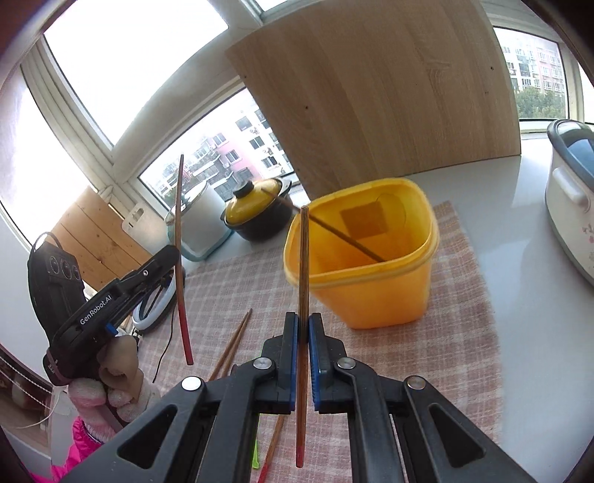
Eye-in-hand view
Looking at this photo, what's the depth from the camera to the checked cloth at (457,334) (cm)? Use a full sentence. The checked cloth at (457,334) lies at roughly 20.2 centimeters from the camera.
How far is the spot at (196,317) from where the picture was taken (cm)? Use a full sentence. The spot at (196,317) has a depth from the camera of 44.5 centimeters.
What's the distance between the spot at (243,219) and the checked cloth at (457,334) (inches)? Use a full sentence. The real-world distance between the spot at (243,219) and the checked cloth at (457,334) is approximately 16.5 inches.
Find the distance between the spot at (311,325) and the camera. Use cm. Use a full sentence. Relative to the camera, the spot at (311,325) sits at a depth of 10.9 centimeters.
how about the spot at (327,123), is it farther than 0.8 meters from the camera no
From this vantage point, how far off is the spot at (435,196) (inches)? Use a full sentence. From the lens, the spot at (435,196) is about 13.6 inches away.
